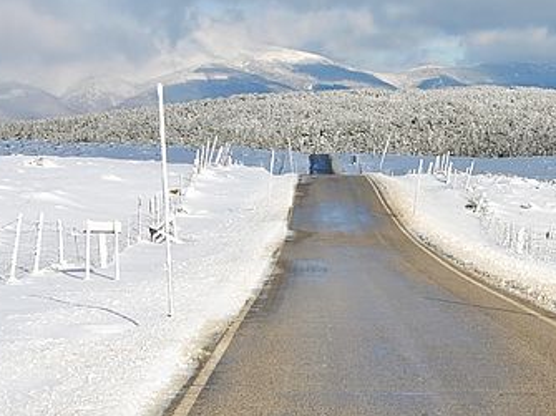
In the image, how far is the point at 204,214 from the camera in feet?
158

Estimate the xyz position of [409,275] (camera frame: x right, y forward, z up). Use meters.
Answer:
(2.83, 23.90, -1.47)

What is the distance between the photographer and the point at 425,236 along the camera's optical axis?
38127 mm

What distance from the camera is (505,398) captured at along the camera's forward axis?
959cm

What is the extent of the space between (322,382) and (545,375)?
223 cm

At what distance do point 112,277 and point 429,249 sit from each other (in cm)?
1291

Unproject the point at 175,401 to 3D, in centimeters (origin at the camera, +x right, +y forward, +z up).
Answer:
(-88, 964, -167)

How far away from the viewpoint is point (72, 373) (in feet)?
36.1

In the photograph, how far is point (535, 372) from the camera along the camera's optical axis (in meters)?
11.0

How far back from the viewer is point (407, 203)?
173 ft

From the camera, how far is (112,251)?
1244 inches

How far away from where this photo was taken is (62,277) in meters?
22.7

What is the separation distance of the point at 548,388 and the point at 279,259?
730 inches

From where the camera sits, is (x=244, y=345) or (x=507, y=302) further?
(x=507, y=302)

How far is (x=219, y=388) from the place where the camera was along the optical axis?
10282mm

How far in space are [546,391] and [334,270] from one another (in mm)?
15269

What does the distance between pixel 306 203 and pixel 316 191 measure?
6856 millimetres

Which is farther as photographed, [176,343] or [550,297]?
[550,297]

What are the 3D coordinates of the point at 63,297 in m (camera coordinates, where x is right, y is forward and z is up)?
(-3.49, 18.69, -1.49)

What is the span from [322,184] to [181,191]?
13.0 metres

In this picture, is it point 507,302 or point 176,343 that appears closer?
point 176,343
